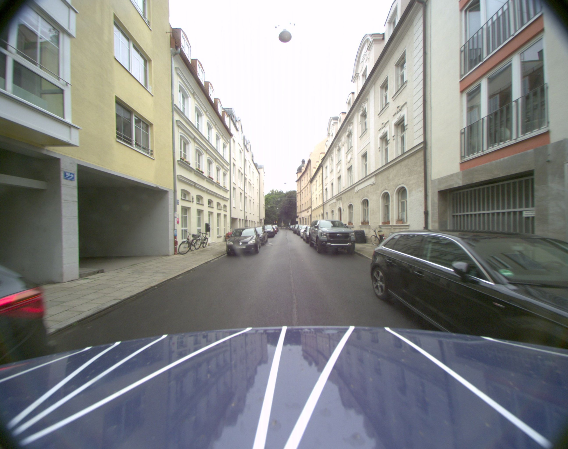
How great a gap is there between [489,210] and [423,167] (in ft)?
9.80

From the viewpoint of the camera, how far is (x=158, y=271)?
730cm

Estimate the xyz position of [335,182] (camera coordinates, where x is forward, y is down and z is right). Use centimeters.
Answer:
(2352, -524, 594)

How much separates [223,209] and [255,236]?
26.0ft

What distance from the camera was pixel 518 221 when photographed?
18.0 ft

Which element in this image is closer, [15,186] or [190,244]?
[15,186]

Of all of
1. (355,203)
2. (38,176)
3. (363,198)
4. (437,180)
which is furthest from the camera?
(355,203)

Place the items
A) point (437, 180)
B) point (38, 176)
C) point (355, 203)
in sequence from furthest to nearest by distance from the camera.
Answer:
point (355, 203), point (437, 180), point (38, 176)

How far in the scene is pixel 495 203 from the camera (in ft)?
20.1

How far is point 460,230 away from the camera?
24.1 ft

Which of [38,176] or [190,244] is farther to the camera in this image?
[190,244]

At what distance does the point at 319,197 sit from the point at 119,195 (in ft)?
96.1

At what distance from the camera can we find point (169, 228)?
31.5ft

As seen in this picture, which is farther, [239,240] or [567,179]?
[239,240]

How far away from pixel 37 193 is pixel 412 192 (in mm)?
12666

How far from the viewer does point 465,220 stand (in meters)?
7.12

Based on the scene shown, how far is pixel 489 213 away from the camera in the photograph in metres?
6.29

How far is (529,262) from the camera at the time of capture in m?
2.19

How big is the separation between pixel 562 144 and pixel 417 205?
477cm

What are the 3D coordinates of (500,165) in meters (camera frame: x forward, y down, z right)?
(5.45, -1.67, 5.88)

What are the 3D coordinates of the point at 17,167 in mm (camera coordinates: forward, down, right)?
(4900, -1461, -6572)

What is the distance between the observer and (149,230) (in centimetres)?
940

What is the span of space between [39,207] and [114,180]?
6.86 ft
